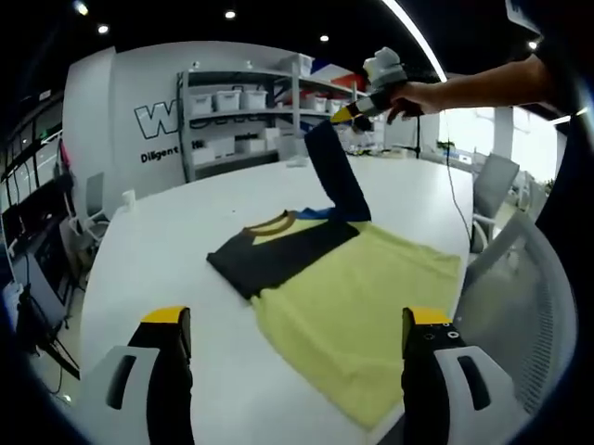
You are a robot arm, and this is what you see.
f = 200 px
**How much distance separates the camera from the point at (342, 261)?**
34.7 centimetres

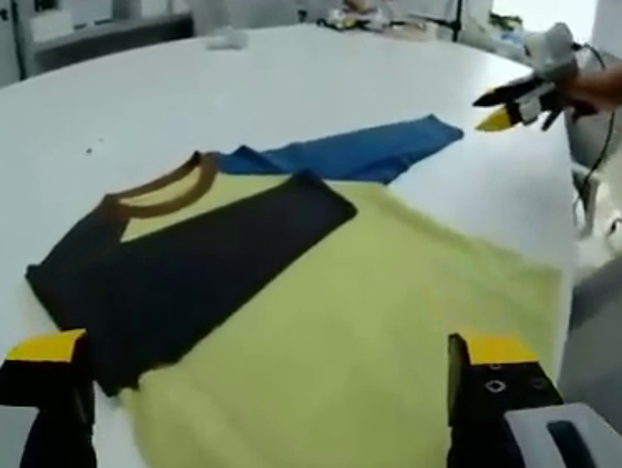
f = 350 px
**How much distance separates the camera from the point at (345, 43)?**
111.0 centimetres

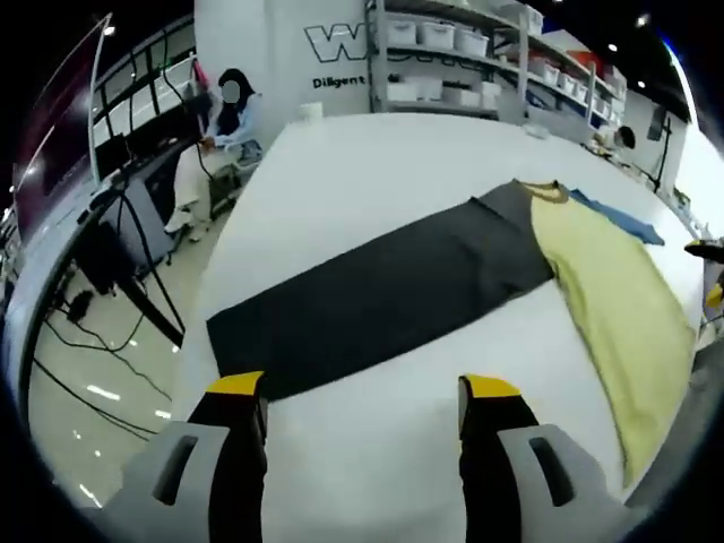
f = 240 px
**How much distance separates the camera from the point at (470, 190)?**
31.6 centimetres

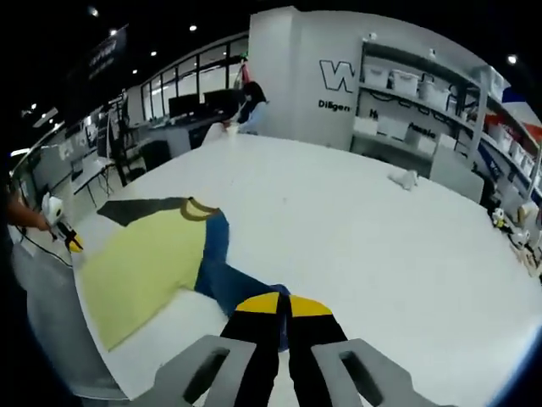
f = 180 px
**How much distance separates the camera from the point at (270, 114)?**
239.5 centimetres

